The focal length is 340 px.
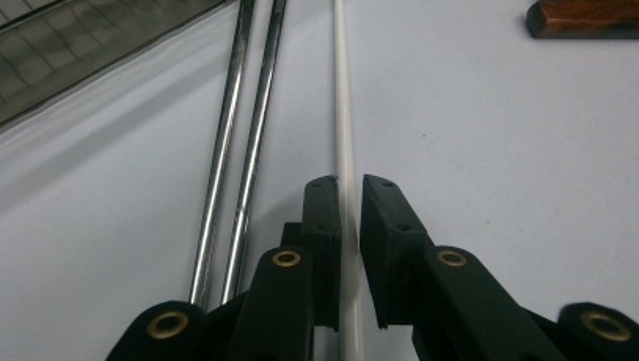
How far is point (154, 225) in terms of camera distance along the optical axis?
0.113 metres

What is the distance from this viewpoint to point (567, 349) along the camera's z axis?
0.054m

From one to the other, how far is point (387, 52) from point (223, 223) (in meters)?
0.102

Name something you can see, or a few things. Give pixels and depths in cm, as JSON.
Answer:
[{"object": "thin white chopstick", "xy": [341, 112], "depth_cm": 13.6}]

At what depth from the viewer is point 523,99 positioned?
0.145 meters

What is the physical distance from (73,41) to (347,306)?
0.430 ft

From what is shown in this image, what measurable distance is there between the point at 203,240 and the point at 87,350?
0.043 meters

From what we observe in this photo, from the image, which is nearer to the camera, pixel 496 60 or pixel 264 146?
pixel 264 146

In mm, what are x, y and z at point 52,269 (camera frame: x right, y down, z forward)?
(-83, 28, 104)

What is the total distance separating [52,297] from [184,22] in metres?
0.118

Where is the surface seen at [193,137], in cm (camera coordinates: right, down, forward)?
(-4.7, -1.6, 12.8)

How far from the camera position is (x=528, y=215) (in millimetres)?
123

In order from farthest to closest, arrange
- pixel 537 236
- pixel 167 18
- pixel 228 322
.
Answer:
pixel 167 18 > pixel 537 236 > pixel 228 322

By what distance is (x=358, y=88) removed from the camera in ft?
0.466

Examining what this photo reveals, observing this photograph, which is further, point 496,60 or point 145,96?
point 496,60

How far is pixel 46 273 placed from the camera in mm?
104

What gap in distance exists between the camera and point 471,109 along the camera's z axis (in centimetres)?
14.1

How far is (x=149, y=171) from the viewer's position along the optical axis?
0.121 metres
